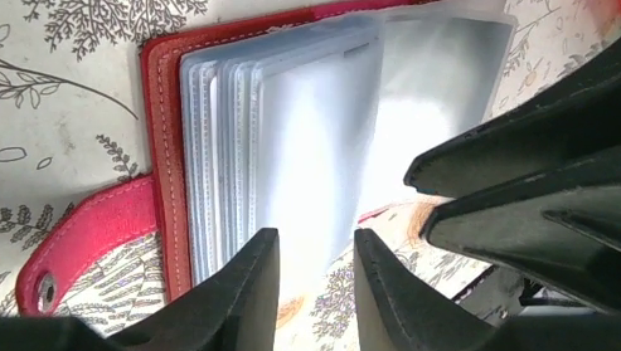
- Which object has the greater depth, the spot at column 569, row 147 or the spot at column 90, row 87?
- the spot at column 569, row 147
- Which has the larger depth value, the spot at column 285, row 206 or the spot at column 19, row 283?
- the spot at column 285, row 206
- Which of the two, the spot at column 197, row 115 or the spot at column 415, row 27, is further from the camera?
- the spot at column 415, row 27
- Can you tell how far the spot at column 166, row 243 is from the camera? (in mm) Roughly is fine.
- 176 mm
